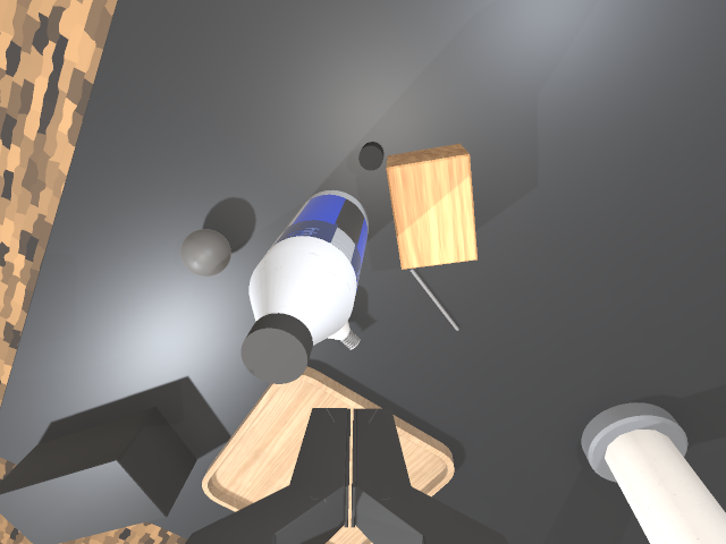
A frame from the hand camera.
the box at (98, 479) camera distance (cm): 40.8
the ball at (205, 253) camera distance (cm): 33.7
the tray at (279, 439) camera distance (cm): 46.1
the cap at (371, 155) camera distance (cm): 31.0
the block at (432, 206) camera distance (cm): 29.2
